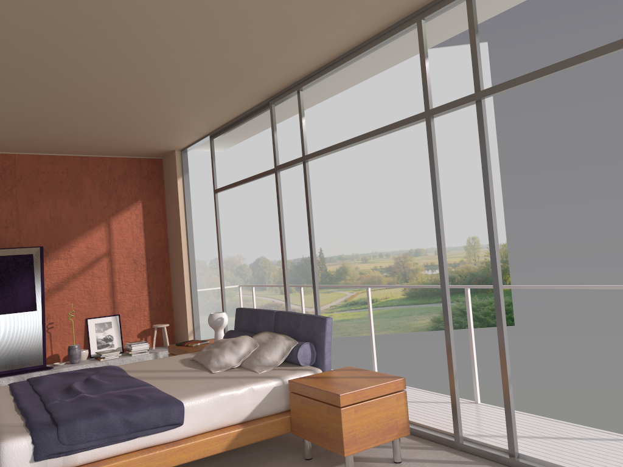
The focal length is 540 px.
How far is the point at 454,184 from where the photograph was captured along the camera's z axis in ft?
79.1

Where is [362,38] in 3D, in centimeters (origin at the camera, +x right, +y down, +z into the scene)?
(41, -157, 435)

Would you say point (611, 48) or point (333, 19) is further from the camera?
point (333, 19)

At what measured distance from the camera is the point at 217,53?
4425 mm

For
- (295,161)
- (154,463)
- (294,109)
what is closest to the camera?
(154,463)

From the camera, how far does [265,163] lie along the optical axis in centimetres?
2505

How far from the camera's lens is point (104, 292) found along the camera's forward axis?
25.6 ft

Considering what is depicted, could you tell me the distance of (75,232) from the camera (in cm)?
763

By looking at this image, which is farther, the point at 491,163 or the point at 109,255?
the point at 491,163

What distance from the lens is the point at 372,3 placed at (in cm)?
375

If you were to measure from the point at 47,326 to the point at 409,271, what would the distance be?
18654mm

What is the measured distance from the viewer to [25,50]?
13.3 ft

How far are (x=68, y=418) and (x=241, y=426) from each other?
3.67ft

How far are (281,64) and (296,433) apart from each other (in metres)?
3.08

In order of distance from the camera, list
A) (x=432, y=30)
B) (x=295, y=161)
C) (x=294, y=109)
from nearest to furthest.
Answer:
1. (x=432, y=30)
2. (x=295, y=161)
3. (x=294, y=109)

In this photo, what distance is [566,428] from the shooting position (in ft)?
12.6

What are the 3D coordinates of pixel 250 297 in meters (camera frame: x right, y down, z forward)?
(-2.80, 2.96, 24.92)

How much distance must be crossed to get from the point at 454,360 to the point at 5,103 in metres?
4.74

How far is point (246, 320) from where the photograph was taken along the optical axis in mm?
5485

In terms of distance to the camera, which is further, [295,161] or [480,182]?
[480,182]

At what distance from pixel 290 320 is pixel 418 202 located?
20232 millimetres

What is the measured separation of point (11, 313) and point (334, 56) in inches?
201

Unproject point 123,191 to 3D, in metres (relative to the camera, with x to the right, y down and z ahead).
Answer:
(-2.80, -0.63, 8.05)
